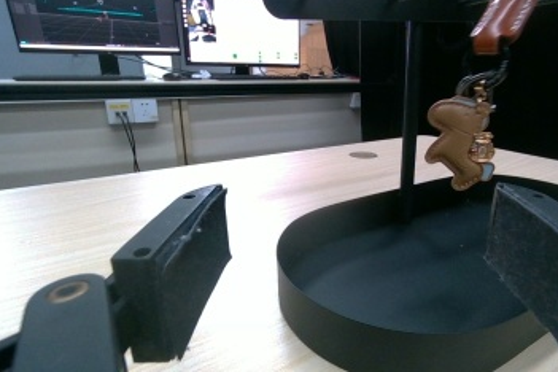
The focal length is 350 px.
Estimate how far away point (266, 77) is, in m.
1.556
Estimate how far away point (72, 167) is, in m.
1.224
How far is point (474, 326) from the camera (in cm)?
18.6
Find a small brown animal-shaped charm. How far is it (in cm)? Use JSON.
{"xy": [461, 148], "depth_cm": 21.7}
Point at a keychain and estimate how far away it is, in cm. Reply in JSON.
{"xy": [458, 115], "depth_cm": 21.1}
